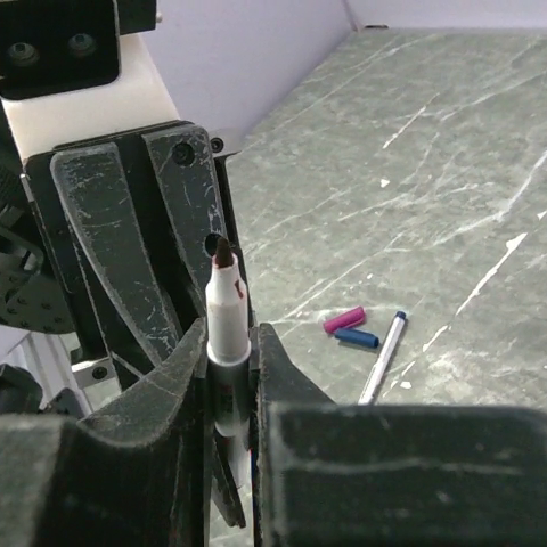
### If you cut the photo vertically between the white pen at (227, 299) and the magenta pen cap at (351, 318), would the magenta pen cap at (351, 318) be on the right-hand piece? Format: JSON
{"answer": "yes"}

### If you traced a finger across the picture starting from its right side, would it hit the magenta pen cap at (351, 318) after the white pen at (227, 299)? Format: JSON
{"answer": "no"}

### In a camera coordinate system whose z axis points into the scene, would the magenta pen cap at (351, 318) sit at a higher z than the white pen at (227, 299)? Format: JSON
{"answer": "yes"}

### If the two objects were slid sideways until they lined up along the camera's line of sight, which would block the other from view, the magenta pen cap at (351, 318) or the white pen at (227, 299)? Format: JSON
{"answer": "the white pen"}

